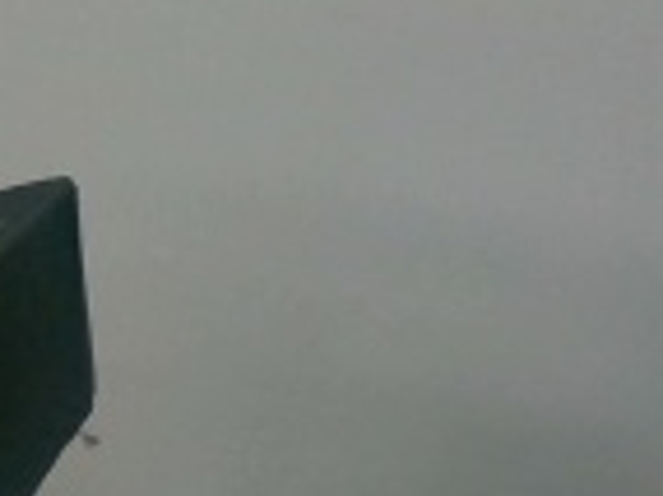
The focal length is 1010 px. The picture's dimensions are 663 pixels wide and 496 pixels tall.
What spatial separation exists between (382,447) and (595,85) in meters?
0.078

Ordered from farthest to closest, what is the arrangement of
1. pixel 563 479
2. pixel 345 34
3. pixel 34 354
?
pixel 345 34 > pixel 563 479 > pixel 34 354

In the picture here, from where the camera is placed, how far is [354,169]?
18.0 cm

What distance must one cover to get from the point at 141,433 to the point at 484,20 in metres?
0.100

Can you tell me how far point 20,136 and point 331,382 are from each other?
0.082m

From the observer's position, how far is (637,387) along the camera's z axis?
0.489 ft

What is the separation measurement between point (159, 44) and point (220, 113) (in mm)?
25

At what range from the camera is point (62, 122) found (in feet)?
0.649

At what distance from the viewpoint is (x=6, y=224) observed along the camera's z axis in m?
0.085

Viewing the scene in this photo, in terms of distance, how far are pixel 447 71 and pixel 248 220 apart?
4.7 cm

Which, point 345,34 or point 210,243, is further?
point 345,34

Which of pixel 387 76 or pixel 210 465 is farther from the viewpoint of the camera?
pixel 387 76

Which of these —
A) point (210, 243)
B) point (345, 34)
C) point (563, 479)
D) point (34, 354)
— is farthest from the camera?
point (345, 34)

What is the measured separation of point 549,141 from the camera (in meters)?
0.176

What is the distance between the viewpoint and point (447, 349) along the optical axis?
0.519 feet

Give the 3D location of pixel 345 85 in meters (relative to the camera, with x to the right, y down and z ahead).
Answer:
(0.003, -0.031, 0.191)

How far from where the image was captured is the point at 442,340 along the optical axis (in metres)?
0.159

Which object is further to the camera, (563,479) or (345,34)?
(345,34)

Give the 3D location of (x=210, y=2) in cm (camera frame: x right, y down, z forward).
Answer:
(-2.5, -5.1, 21.0)

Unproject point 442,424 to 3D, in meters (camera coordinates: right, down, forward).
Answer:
(0.017, 0.026, 0.152)

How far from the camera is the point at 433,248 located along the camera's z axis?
0.553ft

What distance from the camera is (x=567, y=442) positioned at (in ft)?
0.481
